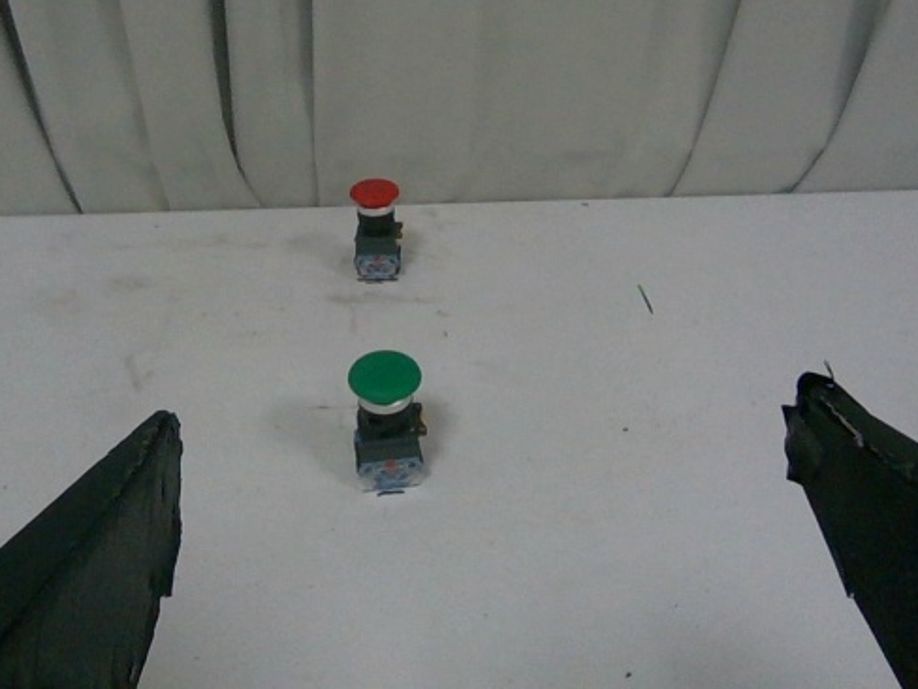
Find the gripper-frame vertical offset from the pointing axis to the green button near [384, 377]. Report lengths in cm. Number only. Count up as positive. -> -18.6
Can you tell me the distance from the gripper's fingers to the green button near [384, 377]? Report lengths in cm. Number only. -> 29.6
